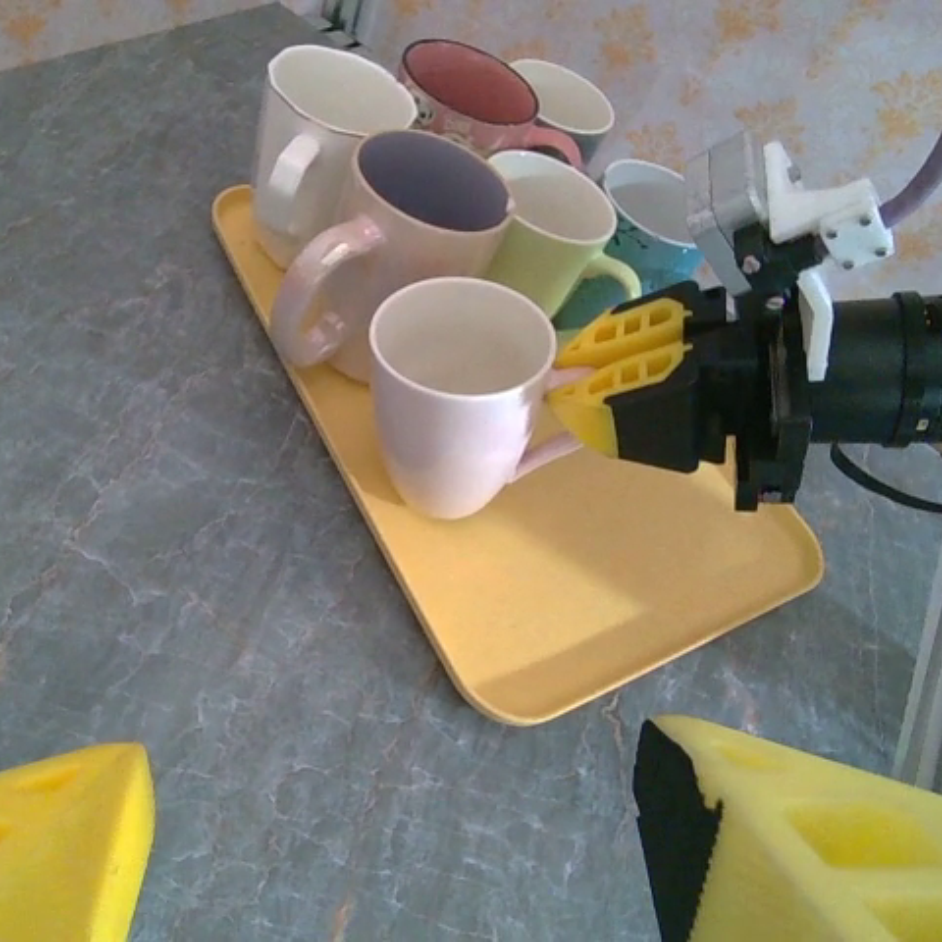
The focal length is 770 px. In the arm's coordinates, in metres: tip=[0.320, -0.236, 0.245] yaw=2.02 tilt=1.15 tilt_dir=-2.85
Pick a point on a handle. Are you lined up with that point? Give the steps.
Handle: pixel (279, 195)
Where the gripper would land if lowered straight down: below the picture
Gap right in the picture ≈ -0.015 m
Gap up in the picture ≈ 0.320 m
Picture right, in the arm's axes = (cos(yaw), sin(yaw)) = (cos(2.02), sin(2.02)) = (-0.434, 0.901)
Picture up, in the arm's axes = (-sin(yaw), cos(yaw)) = (-0.901, -0.434)
Move = gap right × picture right + gap up × picture up = -0.015 × (-0.434, 0.901) + 0.320 × (-0.901, -0.434) = (-0.282, -0.152) m
New position = tip + move = (0.320, -0.236) + (-0.282, -0.152) = (0.038, -0.388) m
Distance to move = √((-0.282)² + (-0.152)²) = 0.320 m
Lined up (within 0.02 m)? 0.320 ≥ 0.02, so no
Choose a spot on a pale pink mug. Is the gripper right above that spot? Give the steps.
Pale pink mug: pixel (454, 210)
Where the gripper would land if lowered straight down: below the picture
Gap right in the picture ≈ 0.077 m
Gap up in the picture ≈ 0.334 m
Picture right, in the arm's axes = (cos(yaw), sin(yaw)) = (cos(2.02), sin(2.02)) = (-0.434, 0.901)
Picture up, in the arm's axes = (-sin(yaw), cos(yaw)) = (-0.901, -0.434)
Move = gap right × picture right + gap up × picture up = 0.077 × (-0.434, 0.901) + 0.334 × (-0.901, -0.434) = (-0.334, -0.076) m
New position = tip + move = (0.320, -0.236) + (-0.334, -0.076) = (-0.014, -0.312) m
Distance to move = √((-0.334)² + (-0.076)²) = 0.343 m
Lined up (within 0.02 m)? 0.343 ≥ 0.02, so no
